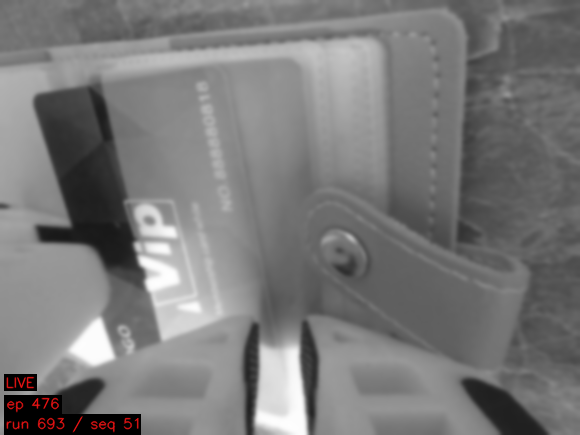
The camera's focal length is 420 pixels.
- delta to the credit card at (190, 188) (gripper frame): 0.02m left, 0.03m up, 0.01m forward
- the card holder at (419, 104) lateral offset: 0.02m right
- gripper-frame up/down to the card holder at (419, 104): 0.05m up
